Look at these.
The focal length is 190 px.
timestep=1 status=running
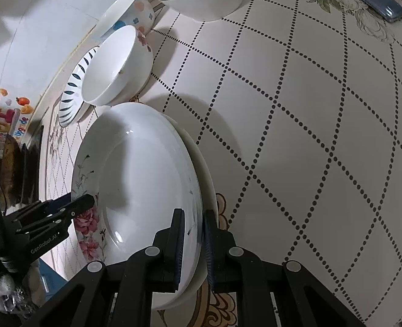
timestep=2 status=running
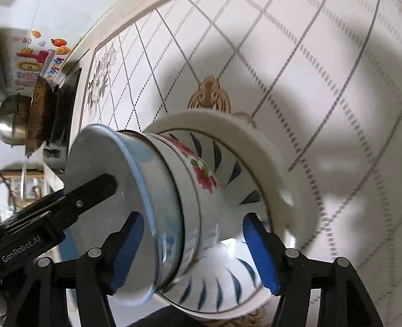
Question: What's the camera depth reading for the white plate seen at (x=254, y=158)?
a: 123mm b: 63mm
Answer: a: 123mm

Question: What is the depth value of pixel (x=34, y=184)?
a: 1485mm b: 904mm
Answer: b: 904mm

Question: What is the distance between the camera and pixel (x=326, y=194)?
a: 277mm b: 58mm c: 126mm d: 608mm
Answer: c: 126mm

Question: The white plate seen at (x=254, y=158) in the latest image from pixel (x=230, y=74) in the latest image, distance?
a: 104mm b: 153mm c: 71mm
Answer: a: 104mm

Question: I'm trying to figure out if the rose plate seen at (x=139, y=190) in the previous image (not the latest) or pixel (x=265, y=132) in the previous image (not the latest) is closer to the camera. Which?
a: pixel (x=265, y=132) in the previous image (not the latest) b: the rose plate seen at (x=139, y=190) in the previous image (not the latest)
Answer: a: pixel (x=265, y=132) in the previous image (not the latest)

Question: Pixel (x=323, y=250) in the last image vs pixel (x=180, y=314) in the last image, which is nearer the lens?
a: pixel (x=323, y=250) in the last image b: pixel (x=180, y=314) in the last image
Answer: a: pixel (x=323, y=250) in the last image

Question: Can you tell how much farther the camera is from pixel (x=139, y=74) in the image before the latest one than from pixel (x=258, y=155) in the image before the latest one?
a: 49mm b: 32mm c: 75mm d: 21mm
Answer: a: 49mm

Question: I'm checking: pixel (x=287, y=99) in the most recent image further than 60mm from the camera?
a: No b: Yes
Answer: b: Yes

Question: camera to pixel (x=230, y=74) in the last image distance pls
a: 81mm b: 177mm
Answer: b: 177mm

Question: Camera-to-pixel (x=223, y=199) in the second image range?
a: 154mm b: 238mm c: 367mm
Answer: a: 154mm

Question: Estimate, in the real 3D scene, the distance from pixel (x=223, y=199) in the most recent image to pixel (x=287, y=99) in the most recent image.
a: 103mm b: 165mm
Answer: a: 103mm

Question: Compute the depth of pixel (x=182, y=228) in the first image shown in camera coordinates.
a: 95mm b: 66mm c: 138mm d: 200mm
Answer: a: 95mm

